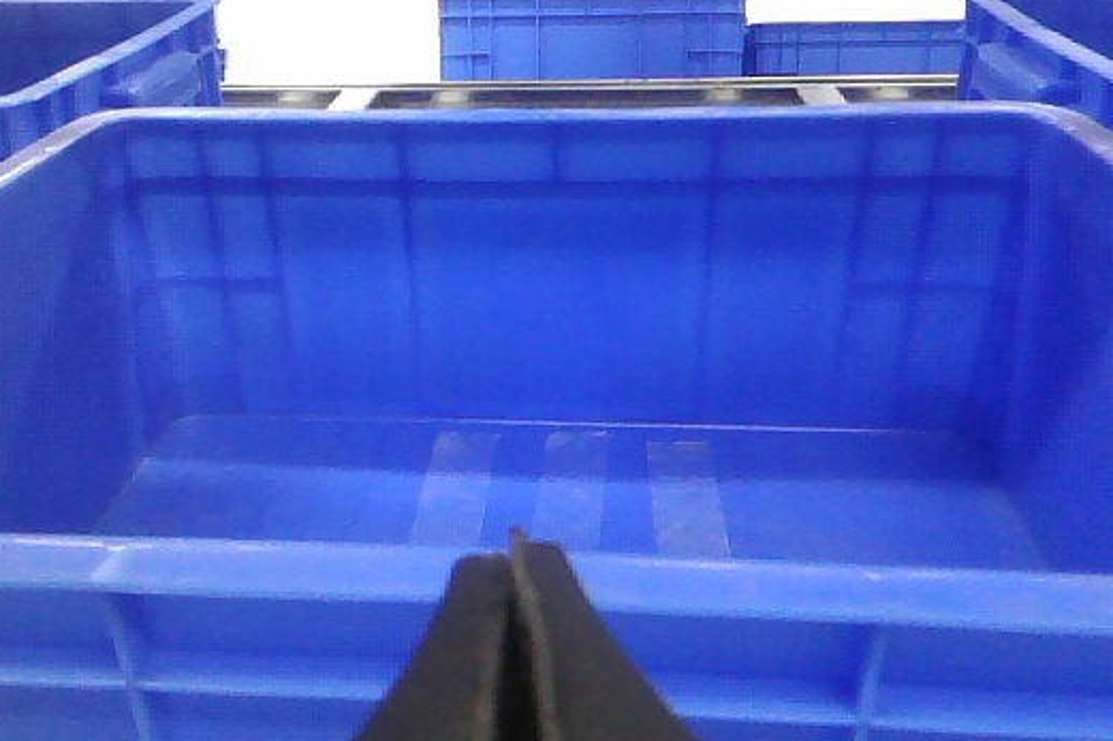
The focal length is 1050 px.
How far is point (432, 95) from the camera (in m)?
1.148
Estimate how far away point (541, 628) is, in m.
0.093
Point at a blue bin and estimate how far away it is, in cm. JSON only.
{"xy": [178, 402], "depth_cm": 53.9}
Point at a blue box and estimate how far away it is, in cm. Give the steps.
Pixel: (537, 35)
Endpoints: (441, 38), (745, 32)
Size in pixels = √((745 - 441)² + (38 - 32)²) = 304 px
Physical size ≈ 42.1 cm
Depth = focal length · physical size / size in pixels = 1050 · 42.1 / 304 = 145.4 cm
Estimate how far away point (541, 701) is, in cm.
8.3
